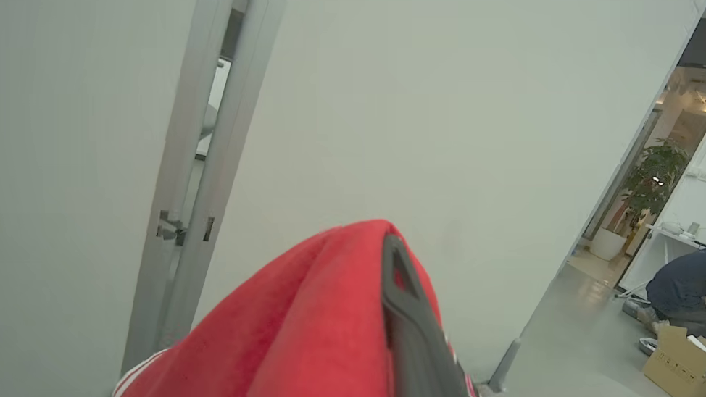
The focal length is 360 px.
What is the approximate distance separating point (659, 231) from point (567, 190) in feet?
9.531

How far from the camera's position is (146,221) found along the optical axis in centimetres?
43.2

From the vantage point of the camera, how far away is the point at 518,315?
0.958 meters

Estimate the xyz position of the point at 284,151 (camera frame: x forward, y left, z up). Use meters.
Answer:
(0.484, 0.090, 0.061)

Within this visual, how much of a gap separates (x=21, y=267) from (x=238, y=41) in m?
0.345

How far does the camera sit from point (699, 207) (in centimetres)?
264.7

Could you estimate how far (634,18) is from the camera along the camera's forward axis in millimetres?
738

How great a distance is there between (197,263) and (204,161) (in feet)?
0.454

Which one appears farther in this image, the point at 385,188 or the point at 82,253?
the point at 385,188

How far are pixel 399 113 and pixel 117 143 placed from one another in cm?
36.0

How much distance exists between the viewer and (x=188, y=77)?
16.15 inches

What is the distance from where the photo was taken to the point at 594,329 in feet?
6.579

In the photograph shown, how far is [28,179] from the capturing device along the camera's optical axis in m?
0.365

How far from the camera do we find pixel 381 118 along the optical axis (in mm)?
535

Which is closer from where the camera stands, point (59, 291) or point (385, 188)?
point (59, 291)

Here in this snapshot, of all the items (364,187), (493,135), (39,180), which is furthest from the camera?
(493,135)

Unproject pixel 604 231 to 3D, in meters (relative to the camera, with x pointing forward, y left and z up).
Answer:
(3.673, -2.693, -0.342)

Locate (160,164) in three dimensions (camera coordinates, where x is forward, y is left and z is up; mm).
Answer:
(422, 221, 38)

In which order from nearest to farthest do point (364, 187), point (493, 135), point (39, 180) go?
point (39, 180) < point (364, 187) < point (493, 135)

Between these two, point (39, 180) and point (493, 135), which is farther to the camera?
point (493, 135)

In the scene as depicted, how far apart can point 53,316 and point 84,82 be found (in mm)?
275

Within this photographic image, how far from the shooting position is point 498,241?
0.782 metres

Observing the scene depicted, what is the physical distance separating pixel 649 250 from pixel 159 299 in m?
3.780
